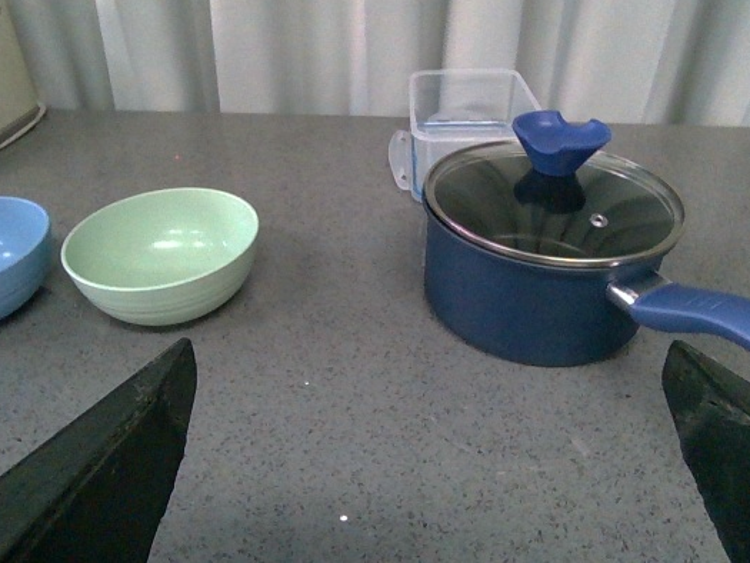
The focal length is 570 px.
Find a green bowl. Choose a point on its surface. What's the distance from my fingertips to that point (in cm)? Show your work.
Where the fingertips would meet: at (416, 354), depth ≈ 10.0 cm
Green bowl: at (160, 256), depth ≈ 45.9 cm
Forward = object depth - fingertip depth = 45.9 - 10.0 = 35.9 cm
Right of the fingertips ≈ -17.9 cm
Down from the fingertips ≈ 0.1 cm
Straight-line distance = √(forward² + right² + down²) = √(35.9² + (-17.9)² + 0.1²) = 40.1 cm
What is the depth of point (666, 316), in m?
0.298
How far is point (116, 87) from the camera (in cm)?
78.2
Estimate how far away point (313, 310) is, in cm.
42.3
